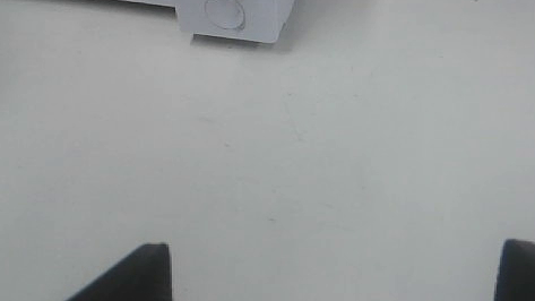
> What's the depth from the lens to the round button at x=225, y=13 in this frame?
50.1 cm
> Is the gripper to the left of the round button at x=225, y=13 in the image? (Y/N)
N
